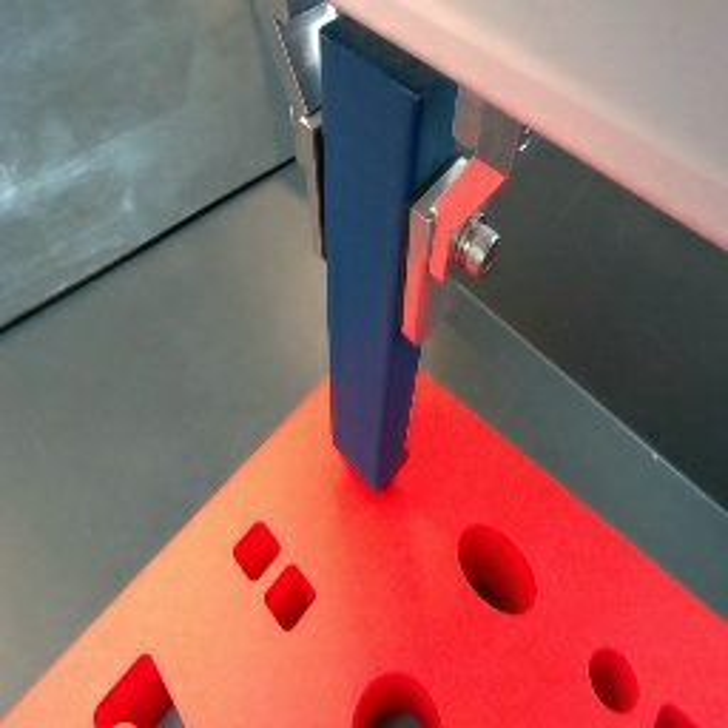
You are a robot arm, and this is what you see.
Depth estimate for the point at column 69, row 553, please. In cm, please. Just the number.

27.0

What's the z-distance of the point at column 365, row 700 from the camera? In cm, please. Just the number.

18.2

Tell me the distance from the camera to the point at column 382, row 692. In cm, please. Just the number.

18.9

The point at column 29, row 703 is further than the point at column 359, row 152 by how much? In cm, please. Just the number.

6.5

